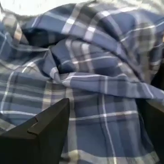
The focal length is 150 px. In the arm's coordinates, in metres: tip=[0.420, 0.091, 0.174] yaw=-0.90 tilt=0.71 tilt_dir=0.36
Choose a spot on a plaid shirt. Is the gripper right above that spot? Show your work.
Plaid shirt: at (83, 82)
Where the gripper would land: (106, 107)
Error right in the picture: about -0.018 m
Error up in the picture: about 0.018 m
Picture right, in the arm's axes = (cos(yaw), sin(yaw)) = (cos(-0.90), sin(-0.90)) = (0.622, -0.783)
Picture up, in the arm's axes = (-sin(yaw), cos(yaw)) = (0.783, 0.622)
Move = error right * picture right + error up * picture up = -0.018 * (0.622, -0.783) + 0.018 * (0.783, 0.622) = (0.003, 0.025) m
New position = tip + move = (0.420, 0.091) + (0.003, 0.025) = (0.423, 0.116) m
Length of the move = sqrt(0.003^2 + 0.025^2) = 0.025 m
Lined up (within 0.02 m)? 0.025 >= 0.02, so no
